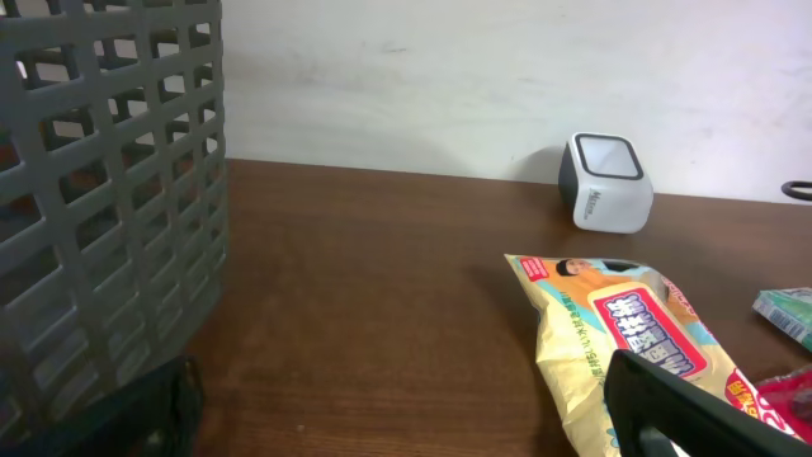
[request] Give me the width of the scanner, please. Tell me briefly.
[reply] Best guess: 12 centimetres.
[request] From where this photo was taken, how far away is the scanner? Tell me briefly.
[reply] Around 49 centimetres.
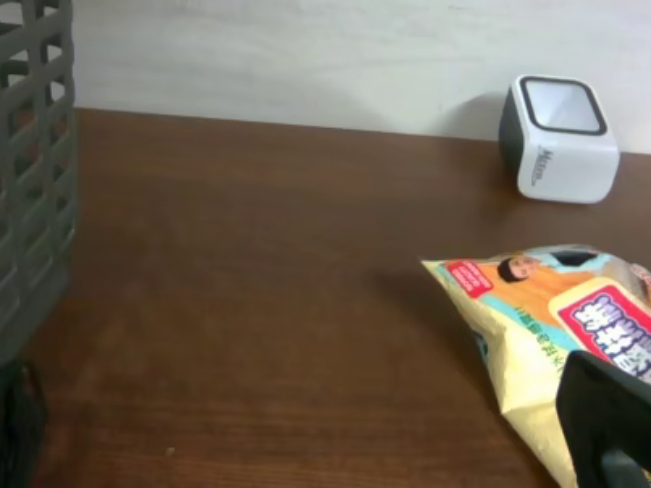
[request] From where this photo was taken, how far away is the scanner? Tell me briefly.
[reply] Around 49 centimetres.
